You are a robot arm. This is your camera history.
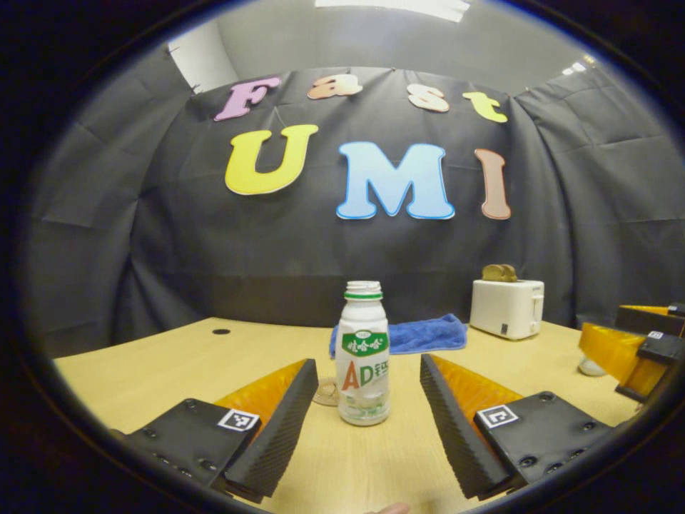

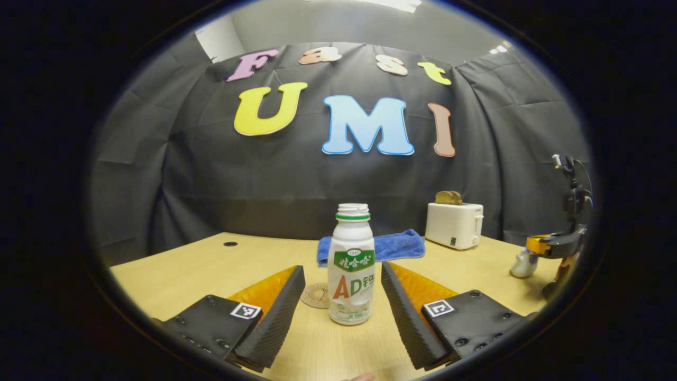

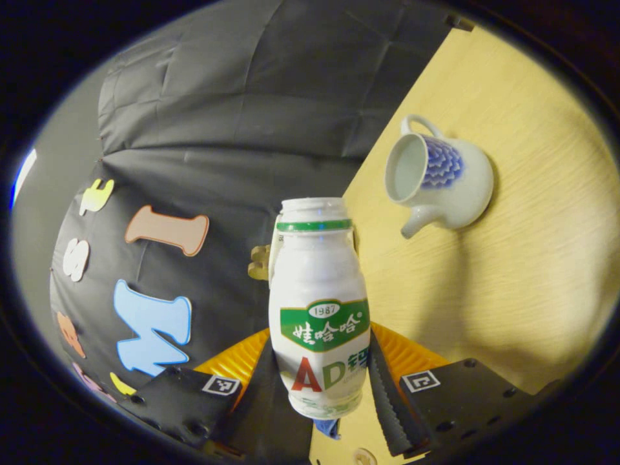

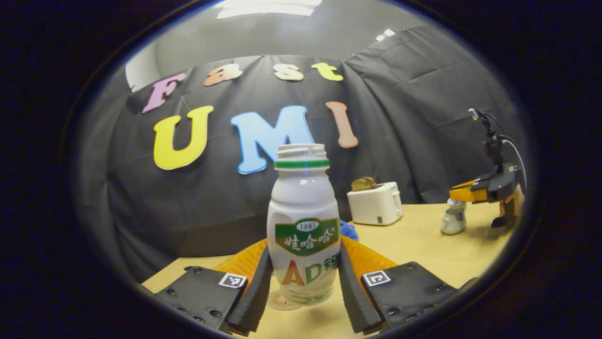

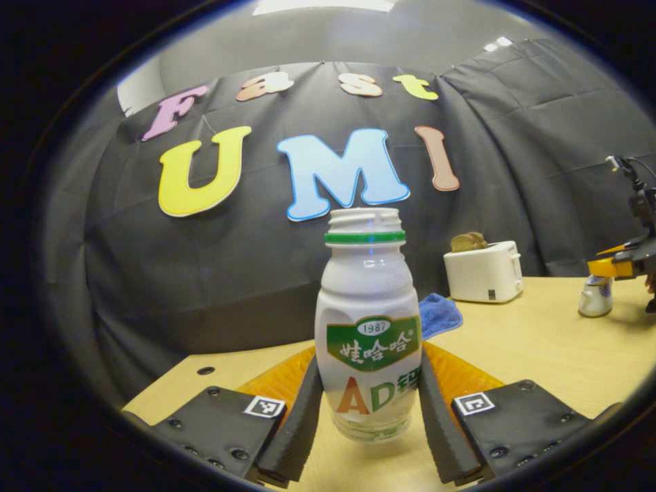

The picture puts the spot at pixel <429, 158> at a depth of 69.5cm.
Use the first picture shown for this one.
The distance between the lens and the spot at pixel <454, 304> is 68.4cm.
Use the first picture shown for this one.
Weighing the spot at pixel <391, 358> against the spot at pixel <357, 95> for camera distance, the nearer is the spot at pixel <391, 358>.
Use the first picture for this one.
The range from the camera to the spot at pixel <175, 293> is 73.9cm.
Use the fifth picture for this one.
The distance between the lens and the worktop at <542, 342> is 20.7cm.
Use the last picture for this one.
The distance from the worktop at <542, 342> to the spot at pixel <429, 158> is 75.1cm.
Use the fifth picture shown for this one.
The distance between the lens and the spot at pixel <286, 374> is 10.1cm.
